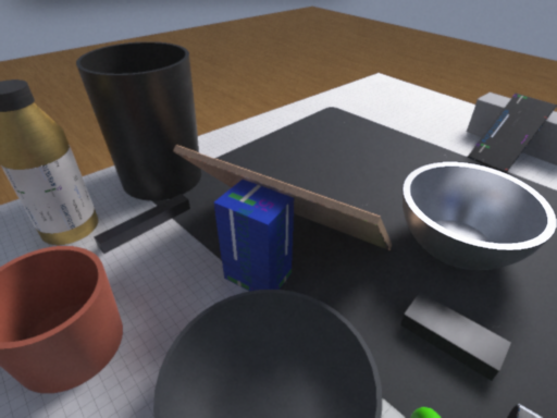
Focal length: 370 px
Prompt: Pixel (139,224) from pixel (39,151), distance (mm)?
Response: 99

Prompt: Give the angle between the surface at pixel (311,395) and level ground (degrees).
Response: 0

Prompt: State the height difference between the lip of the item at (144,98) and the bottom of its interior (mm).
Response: 131

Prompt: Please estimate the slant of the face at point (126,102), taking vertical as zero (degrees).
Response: 2

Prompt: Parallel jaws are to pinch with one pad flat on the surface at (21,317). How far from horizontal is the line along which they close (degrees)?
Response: 3

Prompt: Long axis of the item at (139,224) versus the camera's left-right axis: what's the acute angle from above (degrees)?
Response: 45

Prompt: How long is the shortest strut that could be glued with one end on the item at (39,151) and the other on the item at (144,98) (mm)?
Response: 35

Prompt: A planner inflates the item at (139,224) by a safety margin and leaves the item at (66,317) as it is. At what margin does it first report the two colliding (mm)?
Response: 52

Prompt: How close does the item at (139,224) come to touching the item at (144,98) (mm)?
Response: 14

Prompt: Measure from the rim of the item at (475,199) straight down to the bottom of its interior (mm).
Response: 48

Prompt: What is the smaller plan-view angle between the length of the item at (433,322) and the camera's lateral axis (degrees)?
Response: 41

